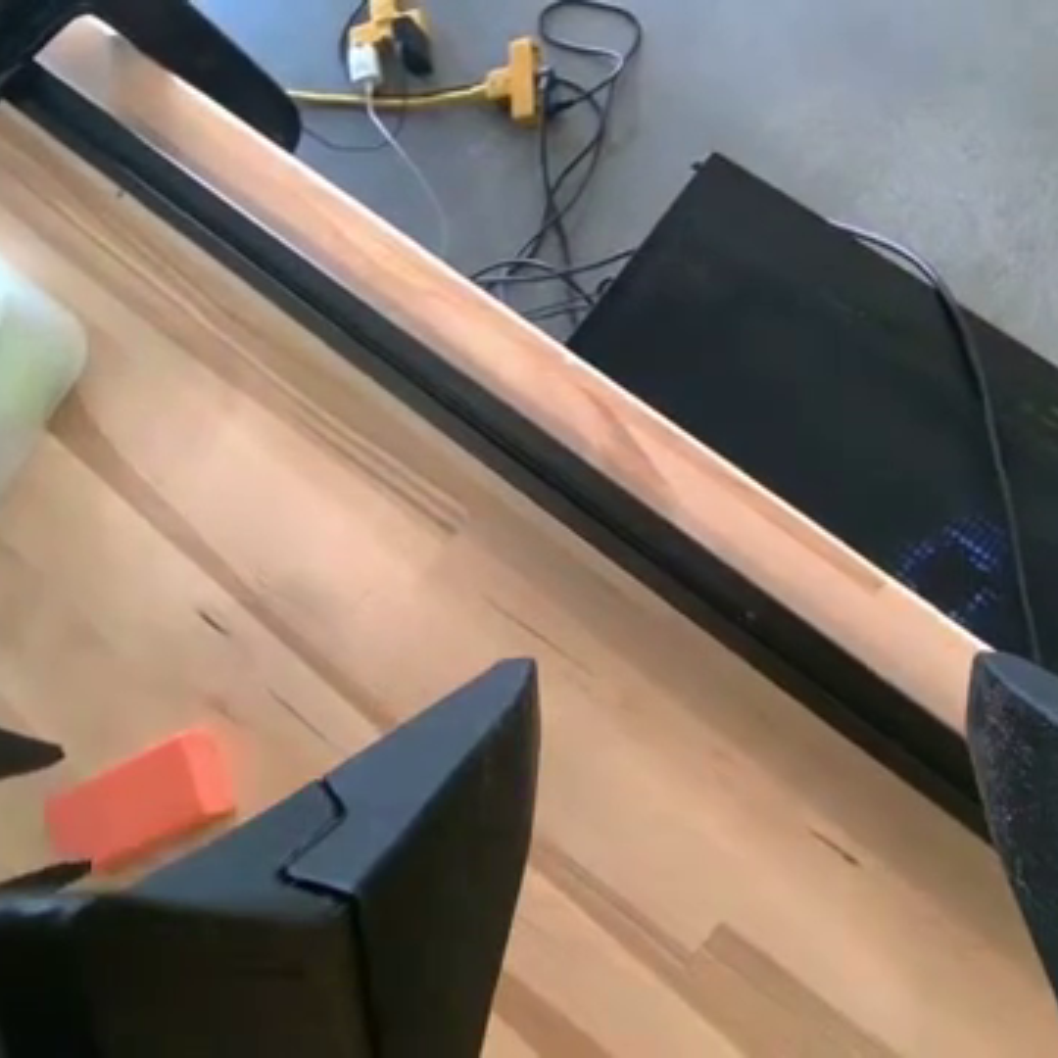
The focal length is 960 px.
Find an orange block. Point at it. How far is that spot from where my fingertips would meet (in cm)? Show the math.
Where the fingertips would meet: at (764, 693), depth ≈ 10.9 cm
Orange block: at (157, 794), depth ≈ 33.0 cm
Ahead = object depth - fingertip depth = 33.0 - 10.9 = 22.1 cm
Right of the fingertips ≈ -19.0 cm
Down from the fingertips ≈ 7.4 cm
Distance = √(ahead² + right² + down²) = √(22.1² + (-19.0)² + 7.4²) = 30.1 cm
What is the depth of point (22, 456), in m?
0.371
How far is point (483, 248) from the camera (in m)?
1.322
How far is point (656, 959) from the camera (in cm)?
29.6
